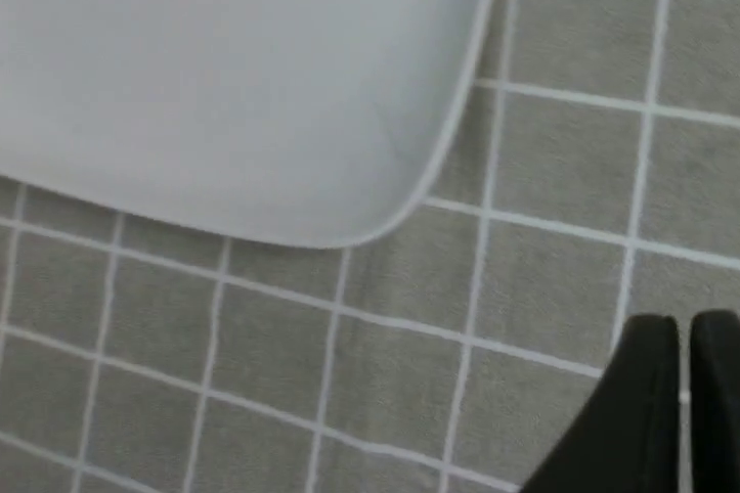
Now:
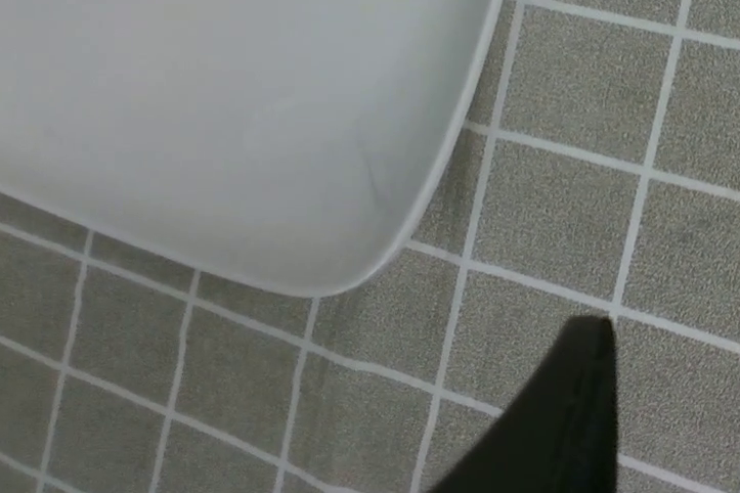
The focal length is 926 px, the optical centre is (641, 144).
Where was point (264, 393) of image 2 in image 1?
[298, 359]
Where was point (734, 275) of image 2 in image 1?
[737, 196]
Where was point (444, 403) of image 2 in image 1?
[475, 350]
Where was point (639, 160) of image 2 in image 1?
[642, 98]
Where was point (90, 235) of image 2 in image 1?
[119, 224]
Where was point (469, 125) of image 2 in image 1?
[478, 81]
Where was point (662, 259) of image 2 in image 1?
[669, 188]
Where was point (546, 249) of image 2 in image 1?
[558, 191]
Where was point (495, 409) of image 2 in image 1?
[521, 349]
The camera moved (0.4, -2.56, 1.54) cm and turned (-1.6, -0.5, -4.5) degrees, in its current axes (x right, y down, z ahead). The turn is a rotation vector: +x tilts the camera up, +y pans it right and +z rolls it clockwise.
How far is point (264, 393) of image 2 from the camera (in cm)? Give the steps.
Same point in image 1: (298, 359)
Lens distortion: small
Corrected for the turn = (298, 359) rotated by (1.6, 0.5, 4.5) degrees = (294, 304)
Shift in y = 304 - 393 = -89 px
Pixels from centre = 304 - 144 = 160 px
Depth = (focal length * move down - pixels from centre * move ahead) / shift = (926 * (-2.56) - 160 * 1.54) / (-89) = (-2370.56 - 246.4) / (-89) = -2616.96 / (-89) = 29.4 cm
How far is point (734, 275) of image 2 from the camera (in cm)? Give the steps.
Same point in image 1: (737, 196)
Lens distortion: small
Corrected for the turn = (737, 196) rotated by (1.6, 0.5, 4.5) degrees = (742, 178)
Shift in y = 178 - 275 = -97 px
Pixels from centre = 178 - 144 = 34 px
Depth = (focal length * move down - pixels from centre * move ahead) / shift = (926 * (-2.56) - 34 * 1.54) / (-97) = (-2370.56 - 52.36) / (-97) = -2422.92 / (-97) = 25.0 cm
